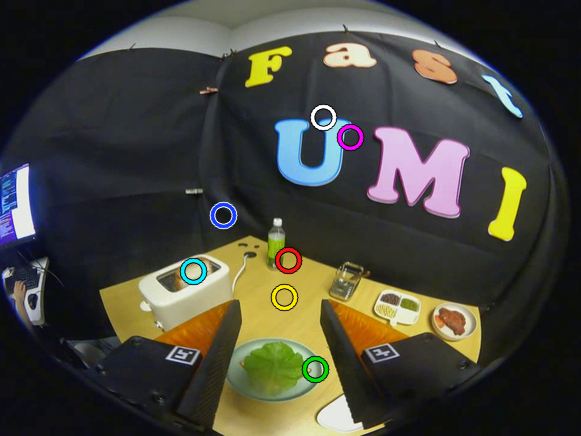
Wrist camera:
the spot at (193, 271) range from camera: 15.3 inches
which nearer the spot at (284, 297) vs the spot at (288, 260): the spot at (284, 297)
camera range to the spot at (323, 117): 26.2 inches
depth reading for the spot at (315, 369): 11.3 inches
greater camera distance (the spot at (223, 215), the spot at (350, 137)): the spot at (223, 215)
